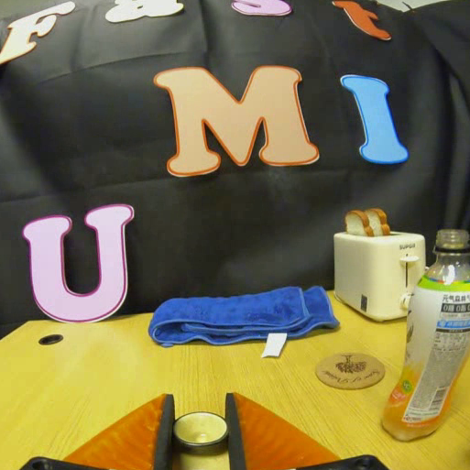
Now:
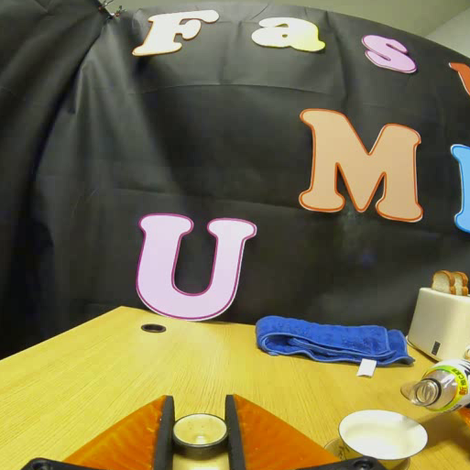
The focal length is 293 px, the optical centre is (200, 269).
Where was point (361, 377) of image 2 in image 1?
[266, 359]
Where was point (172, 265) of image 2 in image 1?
[61, 268]
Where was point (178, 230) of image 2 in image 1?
[58, 231]
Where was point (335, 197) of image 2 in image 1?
[208, 156]
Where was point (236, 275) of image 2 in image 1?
[124, 264]
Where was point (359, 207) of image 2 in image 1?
[239, 160]
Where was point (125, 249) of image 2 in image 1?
[15, 263]
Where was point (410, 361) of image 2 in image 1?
[335, 325]
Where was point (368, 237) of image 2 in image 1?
[260, 191]
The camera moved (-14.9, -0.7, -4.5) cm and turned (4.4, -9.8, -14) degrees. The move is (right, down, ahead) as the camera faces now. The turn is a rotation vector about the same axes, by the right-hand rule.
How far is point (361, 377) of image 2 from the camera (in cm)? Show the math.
Match in image 1: (266, 359)
Lens distortion: too large to triangulate
Depth by eye: about 40.9 cm
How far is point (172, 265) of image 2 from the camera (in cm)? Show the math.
Match in image 1: (61, 268)
Lens distortion: too large to triangulate
Depth by eye: about 76.2 cm
